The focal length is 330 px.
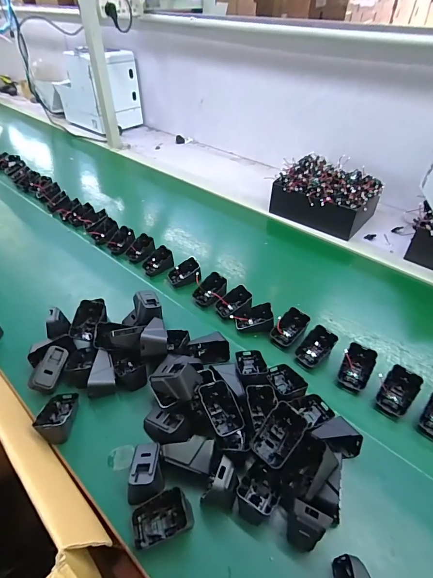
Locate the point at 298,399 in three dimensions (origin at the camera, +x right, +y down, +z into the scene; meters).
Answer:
(0.116, 0.155, 0.466)

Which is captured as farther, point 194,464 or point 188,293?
point 188,293

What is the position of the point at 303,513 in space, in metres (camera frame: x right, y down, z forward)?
(0.088, 0.227, 0.334)

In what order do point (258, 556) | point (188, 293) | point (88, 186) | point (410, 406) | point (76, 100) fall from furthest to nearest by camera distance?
point (88, 186), point (76, 100), point (188, 293), point (410, 406), point (258, 556)

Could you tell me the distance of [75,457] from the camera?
44.6cm

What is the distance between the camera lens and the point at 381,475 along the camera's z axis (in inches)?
16.62

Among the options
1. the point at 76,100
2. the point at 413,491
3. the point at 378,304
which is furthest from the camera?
the point at 76,100

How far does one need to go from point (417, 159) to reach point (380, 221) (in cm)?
26.4

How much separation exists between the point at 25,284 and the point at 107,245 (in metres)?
0.198

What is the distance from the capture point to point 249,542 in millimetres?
373

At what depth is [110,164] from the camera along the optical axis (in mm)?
1582

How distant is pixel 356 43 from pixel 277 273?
626 mm

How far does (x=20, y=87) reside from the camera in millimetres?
1927

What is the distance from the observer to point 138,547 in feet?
1.204

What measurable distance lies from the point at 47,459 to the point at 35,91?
1723mm

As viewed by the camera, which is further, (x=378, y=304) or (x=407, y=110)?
(x=407, y=110)

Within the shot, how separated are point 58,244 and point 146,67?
36.29 inches

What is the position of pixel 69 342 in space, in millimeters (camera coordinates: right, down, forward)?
(-245, 89, 552)

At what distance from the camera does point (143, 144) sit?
51.88 inches

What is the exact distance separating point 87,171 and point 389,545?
177.2 cm

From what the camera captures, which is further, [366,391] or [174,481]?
[366,391]

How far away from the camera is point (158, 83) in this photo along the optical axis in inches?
52.57

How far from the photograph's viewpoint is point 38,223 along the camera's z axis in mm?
899
